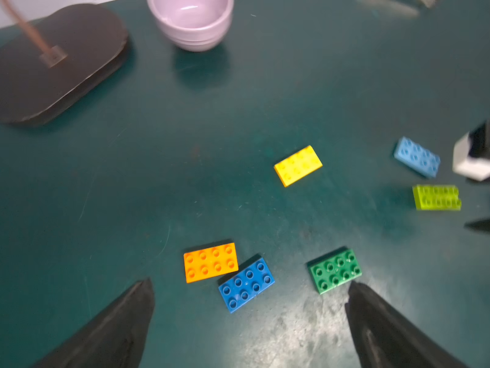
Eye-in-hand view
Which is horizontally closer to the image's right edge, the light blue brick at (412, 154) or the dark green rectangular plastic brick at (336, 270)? the light blue brick
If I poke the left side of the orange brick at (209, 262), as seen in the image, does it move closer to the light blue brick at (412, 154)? yes
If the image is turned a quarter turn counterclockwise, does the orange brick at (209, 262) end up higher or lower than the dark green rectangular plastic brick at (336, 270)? lower
